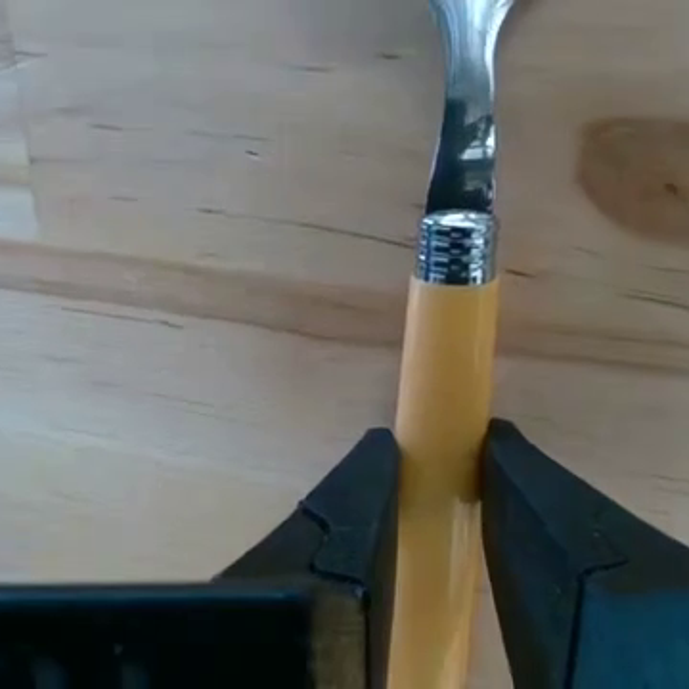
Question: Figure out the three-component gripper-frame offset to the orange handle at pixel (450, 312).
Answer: right 0 millimetres, up 28 millimetres, back 7 millimetres

